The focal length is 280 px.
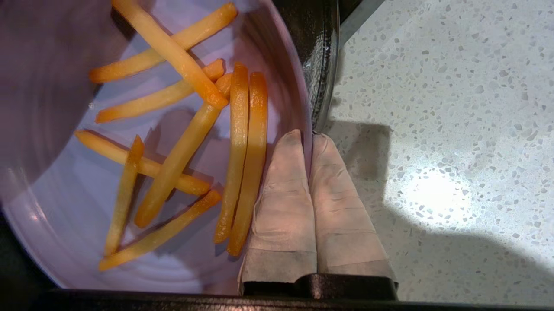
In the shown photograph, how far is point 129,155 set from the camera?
17.1 centimetres

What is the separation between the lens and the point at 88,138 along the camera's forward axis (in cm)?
17.4

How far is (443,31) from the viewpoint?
16.6 centimetres

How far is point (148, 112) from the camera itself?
0.172m

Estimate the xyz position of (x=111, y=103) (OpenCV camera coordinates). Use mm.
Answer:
(-106, -34, 177)

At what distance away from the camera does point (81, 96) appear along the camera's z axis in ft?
0.573

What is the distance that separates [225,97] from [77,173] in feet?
0.372

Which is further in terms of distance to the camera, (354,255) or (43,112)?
(43,112)

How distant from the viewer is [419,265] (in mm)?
177

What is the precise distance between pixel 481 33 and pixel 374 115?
2.99 inches

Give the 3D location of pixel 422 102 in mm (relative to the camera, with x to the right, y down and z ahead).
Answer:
(90, -34, 172)

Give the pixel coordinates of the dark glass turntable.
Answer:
(322,65)

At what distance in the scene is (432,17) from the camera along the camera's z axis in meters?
0.167

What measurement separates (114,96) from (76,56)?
2.9 centimetres

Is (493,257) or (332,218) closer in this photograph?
(332,218)

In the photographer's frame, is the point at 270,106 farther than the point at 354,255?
Yes

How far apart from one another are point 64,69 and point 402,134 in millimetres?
210

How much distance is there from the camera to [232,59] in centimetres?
15.0
